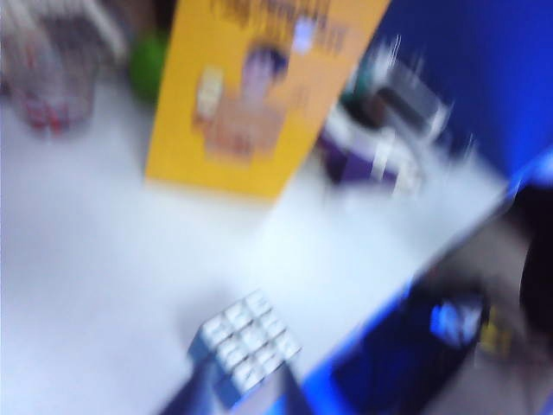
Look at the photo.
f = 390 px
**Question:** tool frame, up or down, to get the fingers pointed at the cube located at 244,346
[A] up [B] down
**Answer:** B

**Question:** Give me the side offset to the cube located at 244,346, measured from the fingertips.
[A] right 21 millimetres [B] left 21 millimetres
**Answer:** B

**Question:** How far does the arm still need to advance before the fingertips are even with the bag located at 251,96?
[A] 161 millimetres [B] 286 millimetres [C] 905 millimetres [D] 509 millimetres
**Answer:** B

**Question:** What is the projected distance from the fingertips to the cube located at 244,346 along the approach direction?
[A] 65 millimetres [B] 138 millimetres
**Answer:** B

